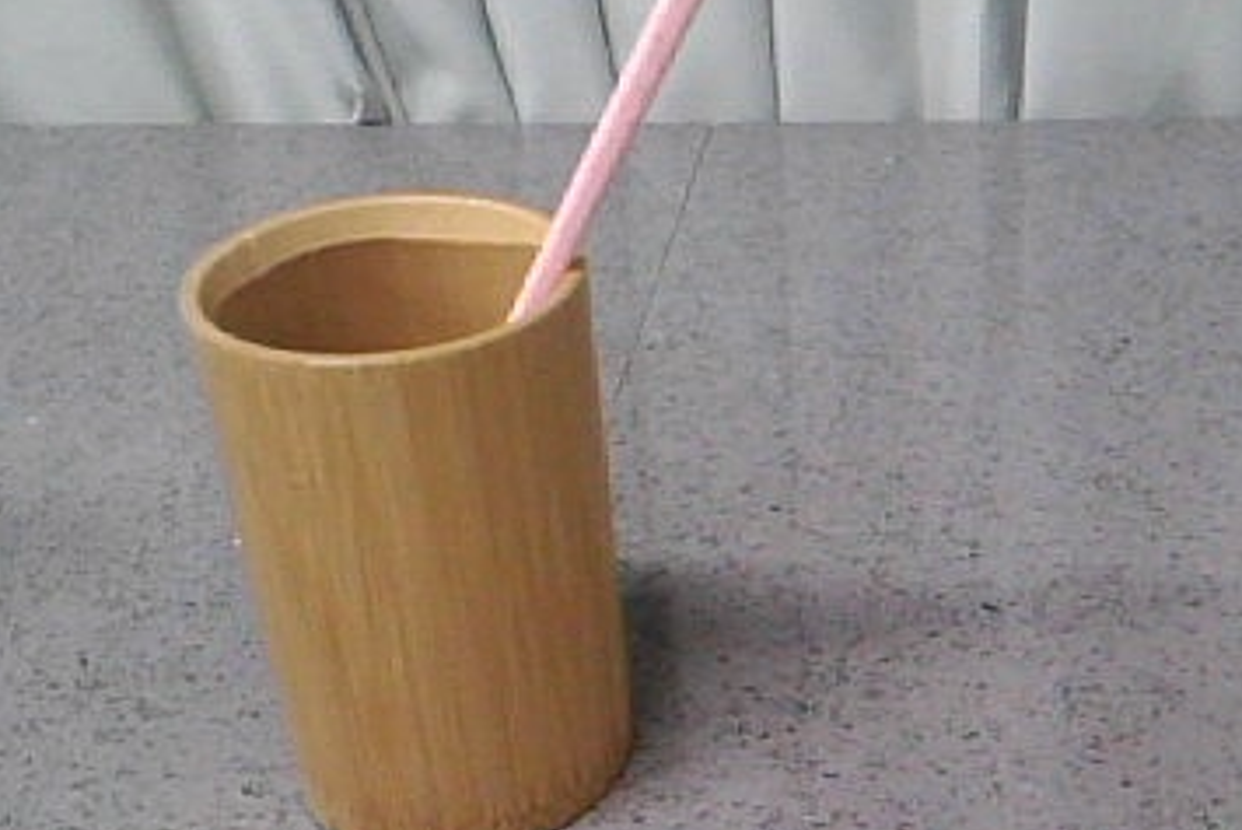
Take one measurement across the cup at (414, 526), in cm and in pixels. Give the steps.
Real size ≈ 7.6 cm
Edges: (251, 568), (607, 478)
Size in pixels = √((607 - 251)² + (568 - 478)²) = 367 px
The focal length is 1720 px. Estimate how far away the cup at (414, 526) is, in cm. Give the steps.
Depth = focal length · real size / size in pixels = 1720 · 7.6 / 367 = 35.6 cm
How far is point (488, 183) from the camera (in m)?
0.730
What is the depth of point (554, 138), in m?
0.769
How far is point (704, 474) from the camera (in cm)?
53.2
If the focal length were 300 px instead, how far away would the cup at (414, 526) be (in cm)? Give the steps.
Depth = focal length · real size / size in pixels = 300 · 7.6 / 367 = 6.2 cm
